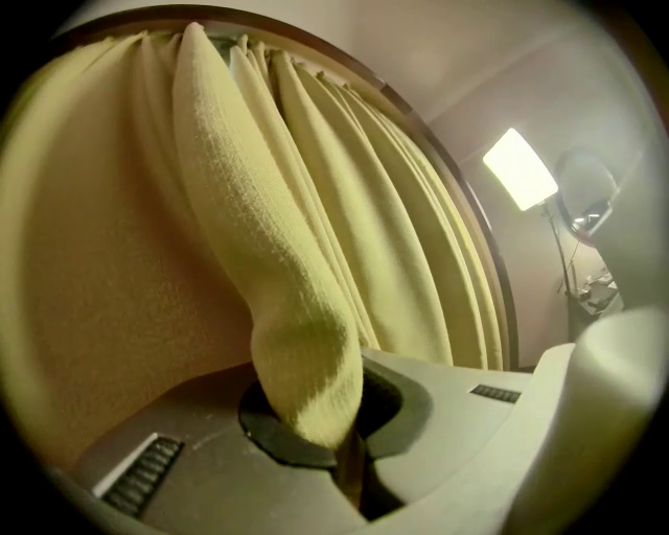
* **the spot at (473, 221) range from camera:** 76.9 centimeters
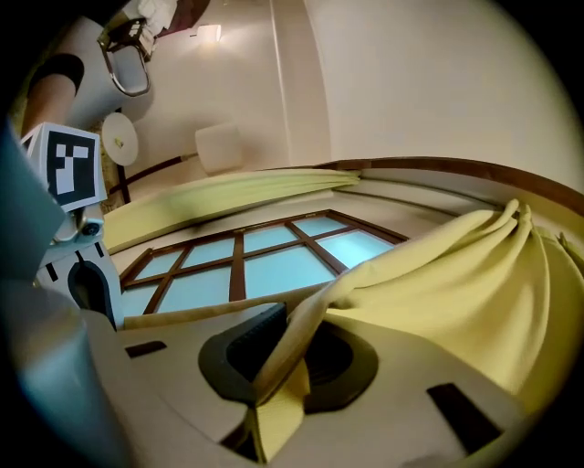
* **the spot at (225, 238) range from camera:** 65.9 centimeters
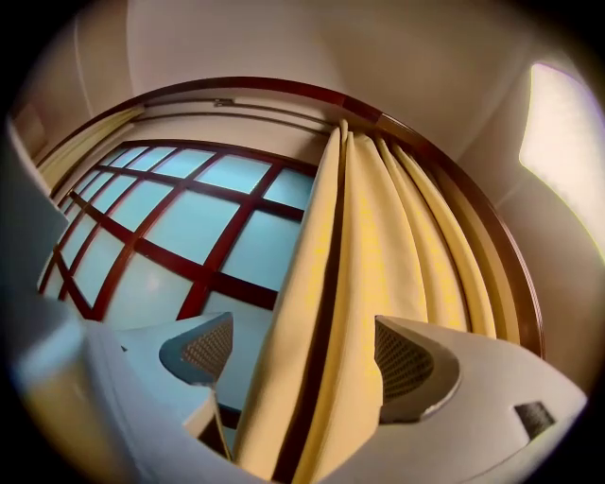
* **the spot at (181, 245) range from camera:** 30.2 centimeters
